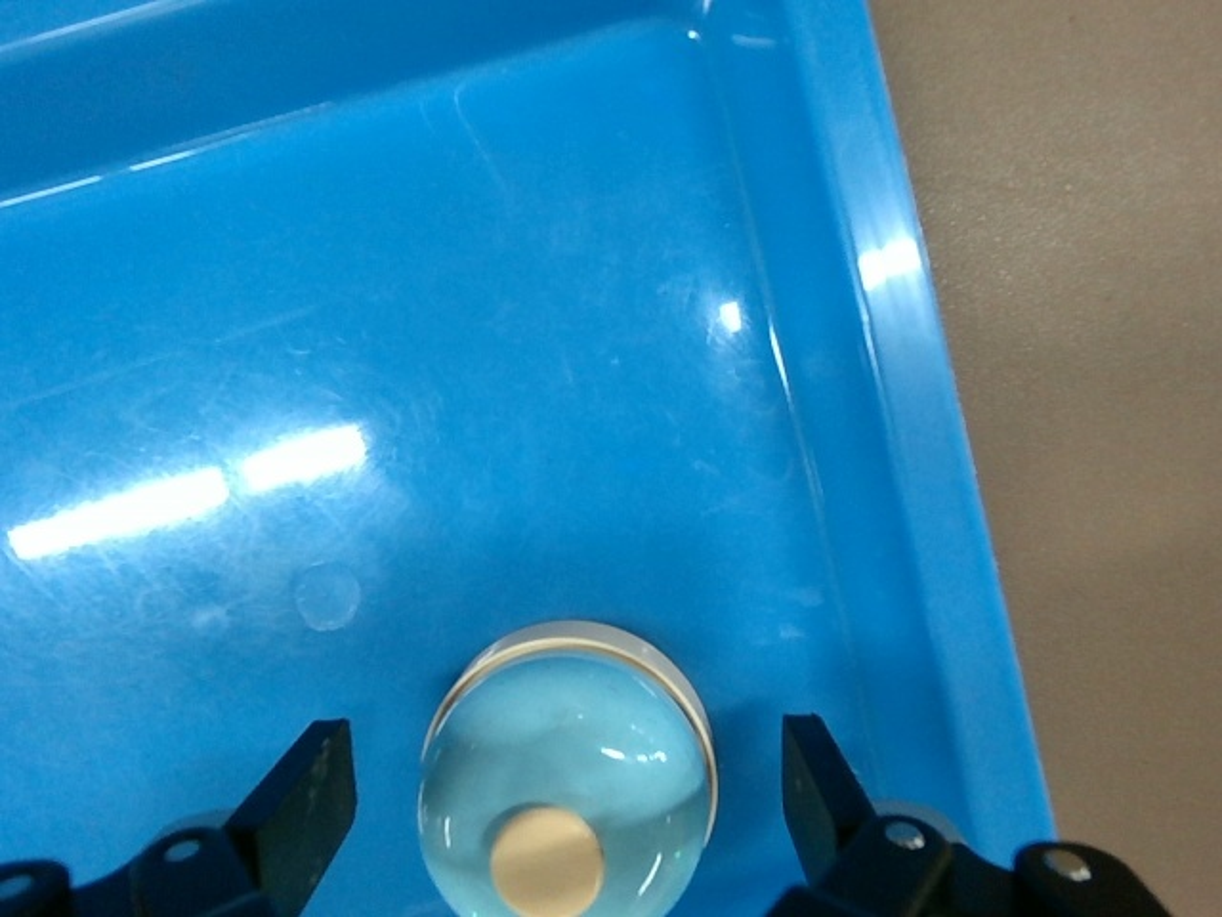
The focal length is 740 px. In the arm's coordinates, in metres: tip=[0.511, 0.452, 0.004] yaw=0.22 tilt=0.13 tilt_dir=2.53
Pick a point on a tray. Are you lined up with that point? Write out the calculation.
Tray: pixel (434, 329)
Where the gripper would land: (567, 730)
Offset right in the picture: about -0.028 m
Offset up in the picture: about 0.089 m
Picture right, in the arm's axes = (cos(yaw), sin(yaw)) = (cos(0.22), sin(0.22)) = (0.976, 0.218)
Picture up, in the arm's axes = (-sin(yaw), cos(yaw)) = (-0.218, 0.976)
Move = offset right * picture right + offset up * picture up = -0.028 * (0.976, 0.218) + 0.089 * (-0.218, 0.976) = (-0.047, 0.081) m
Target = tip + move = (0.511, 0.452) + (-0.047, 0.081) = (0.464, 0.533) m
Length of the move = sqrt((-0.047)^2 + 0.081^2) = 0.094 m
Lined up (within 0.02 m)? 0.094 >= 0.02, so no
